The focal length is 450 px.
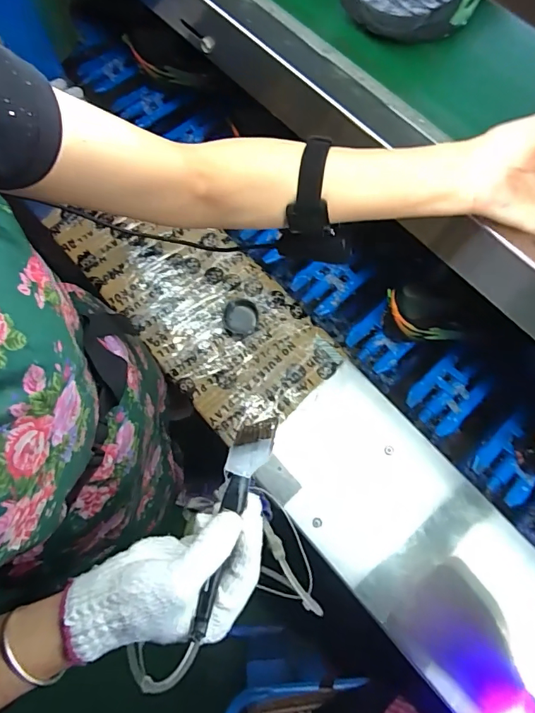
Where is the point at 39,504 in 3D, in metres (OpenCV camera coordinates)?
(-0.150, 0.097, 0.303)

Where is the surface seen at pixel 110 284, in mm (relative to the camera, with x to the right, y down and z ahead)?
(-273, -127, 778)

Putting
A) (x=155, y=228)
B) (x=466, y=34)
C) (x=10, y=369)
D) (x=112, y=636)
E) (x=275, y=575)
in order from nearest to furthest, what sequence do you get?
(x=10, y=369)
(x=112, y=636)
(x=466, y=34)
(x=275, y=575)
(x=155, y=228)

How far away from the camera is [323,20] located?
0.51 meters

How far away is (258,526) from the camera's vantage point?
352mm

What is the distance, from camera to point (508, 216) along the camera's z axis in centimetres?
35.2

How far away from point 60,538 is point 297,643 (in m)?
0.89

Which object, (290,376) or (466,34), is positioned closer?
(466,34)

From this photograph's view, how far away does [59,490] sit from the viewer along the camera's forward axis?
33.1 cm

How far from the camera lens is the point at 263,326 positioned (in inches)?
29.70

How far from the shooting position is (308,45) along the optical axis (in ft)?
1.45

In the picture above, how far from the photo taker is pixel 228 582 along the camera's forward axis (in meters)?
0.35

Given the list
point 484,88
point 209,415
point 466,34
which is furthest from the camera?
point 209,415

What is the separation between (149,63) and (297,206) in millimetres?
719

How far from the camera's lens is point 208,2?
18.41 inches

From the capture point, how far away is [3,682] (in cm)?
34.5

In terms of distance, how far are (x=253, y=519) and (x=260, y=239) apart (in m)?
0.59

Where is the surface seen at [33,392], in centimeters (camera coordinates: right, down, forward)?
(-14.0, 2.1, 27.1)

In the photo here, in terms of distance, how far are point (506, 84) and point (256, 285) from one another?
44.5 centimetres

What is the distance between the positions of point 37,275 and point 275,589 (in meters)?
0.51

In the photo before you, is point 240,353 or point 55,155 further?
point 240,353

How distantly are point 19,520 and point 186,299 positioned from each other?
20.83 inches

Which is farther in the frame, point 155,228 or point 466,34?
point 155,228
